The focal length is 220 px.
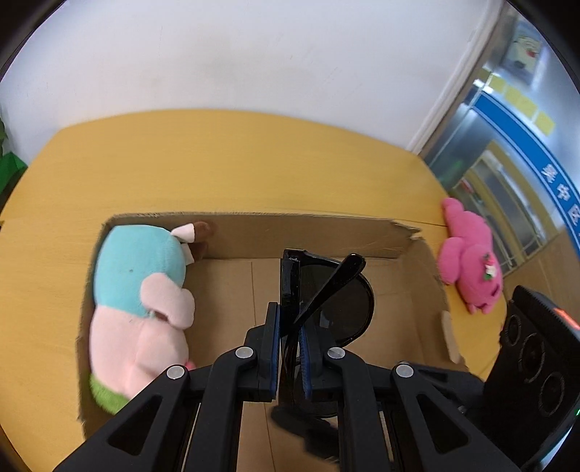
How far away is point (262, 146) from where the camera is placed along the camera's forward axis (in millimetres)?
465

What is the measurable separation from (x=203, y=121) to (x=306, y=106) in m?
0.311

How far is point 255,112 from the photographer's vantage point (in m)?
0.565

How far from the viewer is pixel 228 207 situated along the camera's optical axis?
344 mm

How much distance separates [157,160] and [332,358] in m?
0.453

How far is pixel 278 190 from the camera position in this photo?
0.396 metres

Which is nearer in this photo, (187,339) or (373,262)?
(187,339)

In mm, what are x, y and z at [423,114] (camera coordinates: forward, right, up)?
(612, 517, 513)

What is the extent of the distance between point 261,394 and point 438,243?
56.2cm

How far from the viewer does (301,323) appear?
101 mm

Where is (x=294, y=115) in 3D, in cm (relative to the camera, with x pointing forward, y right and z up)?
(59.5, 2.2, 41.4)

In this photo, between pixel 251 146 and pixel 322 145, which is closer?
pixel 251 146

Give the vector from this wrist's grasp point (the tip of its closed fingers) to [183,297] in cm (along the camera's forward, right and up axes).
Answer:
(4.4, -8.9, -0.6)

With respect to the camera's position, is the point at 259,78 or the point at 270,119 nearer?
the point at 259,78

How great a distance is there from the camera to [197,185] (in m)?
0.352

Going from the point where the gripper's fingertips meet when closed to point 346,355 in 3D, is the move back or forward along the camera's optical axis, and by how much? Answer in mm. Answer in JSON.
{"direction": "back", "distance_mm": 56}

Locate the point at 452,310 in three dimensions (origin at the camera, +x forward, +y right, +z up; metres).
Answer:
(0.362, 0.350, -0.127)

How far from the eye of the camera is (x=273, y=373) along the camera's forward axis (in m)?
0.070

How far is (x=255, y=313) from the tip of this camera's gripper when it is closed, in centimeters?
14.2

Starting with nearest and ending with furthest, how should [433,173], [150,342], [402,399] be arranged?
[402,399] < [150,342] < [433,173]

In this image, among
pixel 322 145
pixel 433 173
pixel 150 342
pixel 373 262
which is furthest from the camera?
pixel 433 173

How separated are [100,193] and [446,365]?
2.093 feet

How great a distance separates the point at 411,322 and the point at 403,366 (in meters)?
0.306

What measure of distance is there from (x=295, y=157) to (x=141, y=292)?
427 mm

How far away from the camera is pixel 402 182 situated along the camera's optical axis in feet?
1.874

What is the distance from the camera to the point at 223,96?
0.497m

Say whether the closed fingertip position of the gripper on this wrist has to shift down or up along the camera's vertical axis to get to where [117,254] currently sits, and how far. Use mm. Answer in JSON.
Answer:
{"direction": "up", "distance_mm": 31}
